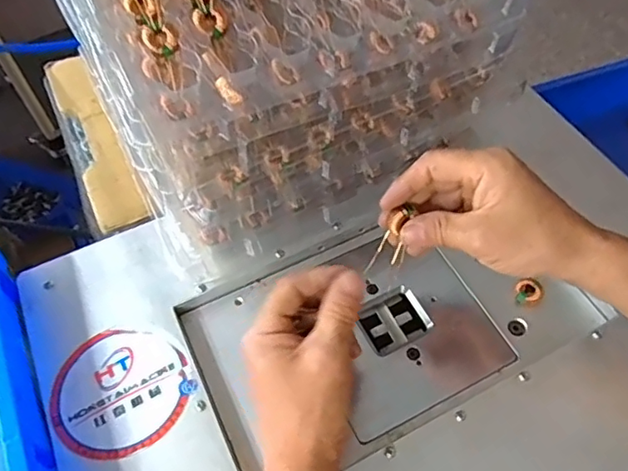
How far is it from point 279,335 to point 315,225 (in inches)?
5.86

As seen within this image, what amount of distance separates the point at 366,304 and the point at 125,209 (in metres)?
0.228

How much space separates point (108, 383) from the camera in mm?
417

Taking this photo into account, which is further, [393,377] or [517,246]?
[393,377]

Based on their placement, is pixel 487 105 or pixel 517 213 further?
pixel 487 105

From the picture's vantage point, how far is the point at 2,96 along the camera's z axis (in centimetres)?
176.1

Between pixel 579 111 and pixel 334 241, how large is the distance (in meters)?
0.478

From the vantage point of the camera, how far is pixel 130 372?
423 millimetres

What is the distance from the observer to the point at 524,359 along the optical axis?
42.0 cm

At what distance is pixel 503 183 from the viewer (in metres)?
0.341

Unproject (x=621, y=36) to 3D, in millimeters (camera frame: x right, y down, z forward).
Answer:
(930, -602, 1669)

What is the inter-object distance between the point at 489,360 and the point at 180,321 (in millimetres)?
272

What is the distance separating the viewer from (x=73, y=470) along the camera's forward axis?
0.389 meters

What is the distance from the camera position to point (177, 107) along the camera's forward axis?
0.367 m

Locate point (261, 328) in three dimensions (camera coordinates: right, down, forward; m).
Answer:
(-0.033, 0.058, 0.360)

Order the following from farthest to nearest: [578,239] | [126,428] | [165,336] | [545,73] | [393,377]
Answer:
[545,73], [393,377], [165,336], [126,428], [578,239]

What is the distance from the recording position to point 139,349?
1.417 ft

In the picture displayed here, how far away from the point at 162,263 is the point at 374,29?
0.247 m

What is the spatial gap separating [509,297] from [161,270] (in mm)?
281

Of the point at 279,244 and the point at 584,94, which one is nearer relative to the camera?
the point at 279,244

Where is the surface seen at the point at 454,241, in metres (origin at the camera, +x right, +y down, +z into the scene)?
(0.090, 0.004, 0.361)

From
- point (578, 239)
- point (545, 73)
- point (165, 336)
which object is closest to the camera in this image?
point (578, 239)

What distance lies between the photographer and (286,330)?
14.37 inches
